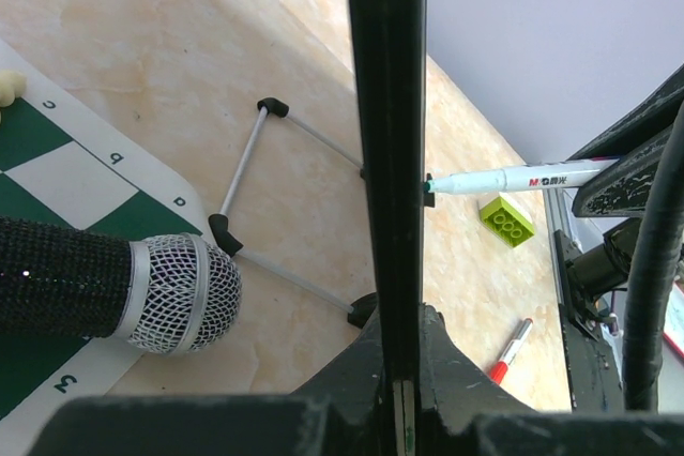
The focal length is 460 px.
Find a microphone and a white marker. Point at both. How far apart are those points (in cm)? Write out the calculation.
Microphone: pixel (42, 278), depth ≈ 14.9 cm
White marker: pixel (568, 173), depth ≈ 18.2 cm
Difference in the image plane ≈ 18.7 cm
Depth difference = 18.2 - 14.9 = 3.3 cm
Straight-line distance = √(difference in the image plane² + depth difference²) = √(18.7² + 3.3²) = 19.0 cm
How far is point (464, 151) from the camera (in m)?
0.63
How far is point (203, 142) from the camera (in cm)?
28.9
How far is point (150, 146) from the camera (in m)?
0.26
